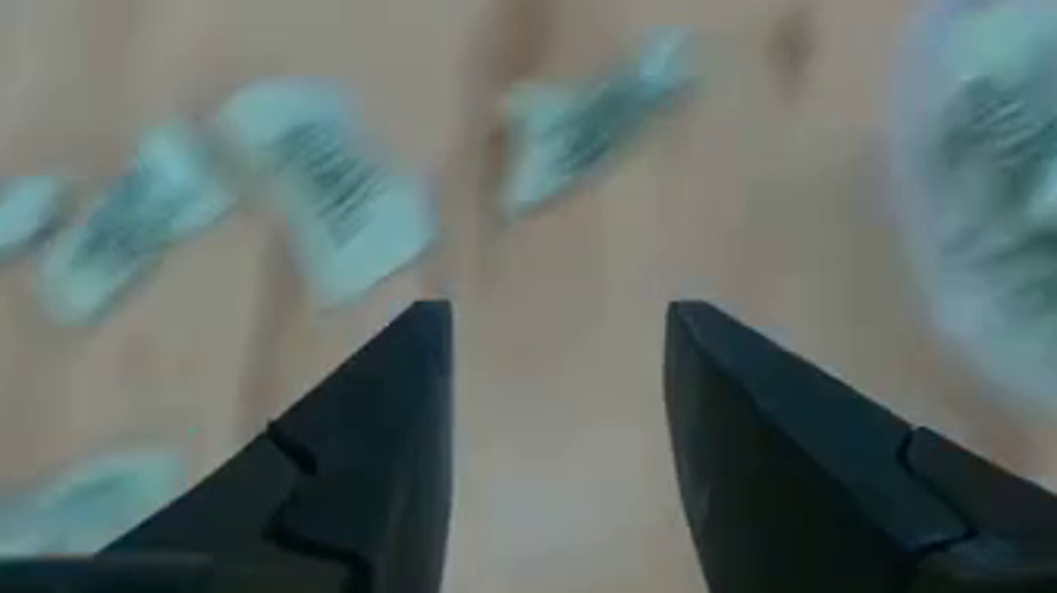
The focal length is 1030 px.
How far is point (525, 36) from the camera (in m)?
0.267
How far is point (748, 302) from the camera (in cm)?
23.2
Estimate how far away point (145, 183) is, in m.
0.266
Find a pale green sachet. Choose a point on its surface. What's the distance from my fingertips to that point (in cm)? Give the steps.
Where the fingertips would meet: pixel (578, 355), depth ≈ 10.9 cm
Pale green sachet: pixel (164, 199), depth ≈ 26.4 cm
Ahead = object depth - fingertip depth = 26.4 - 10.9 = 15.5 cm
Right of the fingertips ≈ -9.2 cm
Down from the fingertips ≈ -1.4 cm
Distance = √(ahead² + right² + down²) = √(15.5² + (-9.2)² + (-1.4)²) = 18.1 cm
